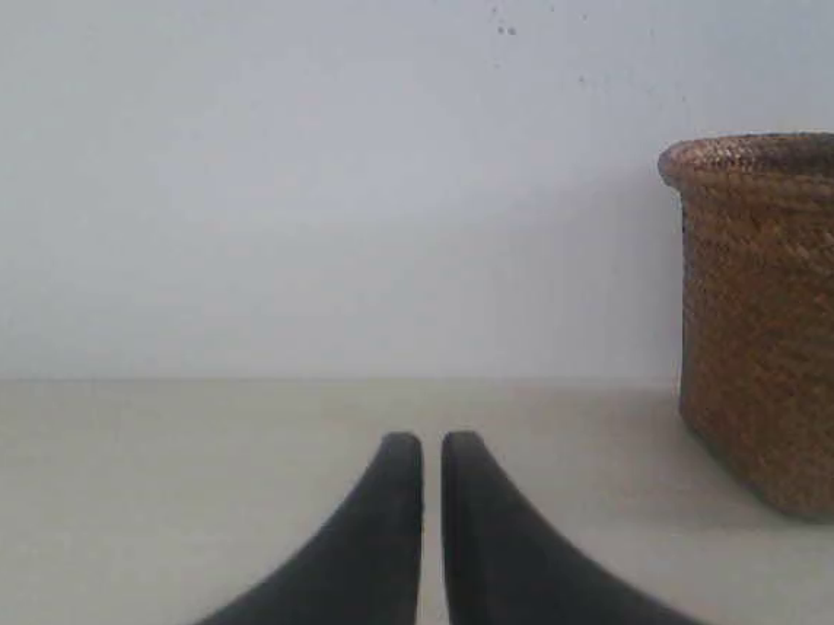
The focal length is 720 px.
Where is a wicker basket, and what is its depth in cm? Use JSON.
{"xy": [795, 322], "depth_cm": 45.2}
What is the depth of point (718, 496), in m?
0.517
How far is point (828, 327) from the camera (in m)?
0.440
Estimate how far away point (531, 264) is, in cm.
66.2
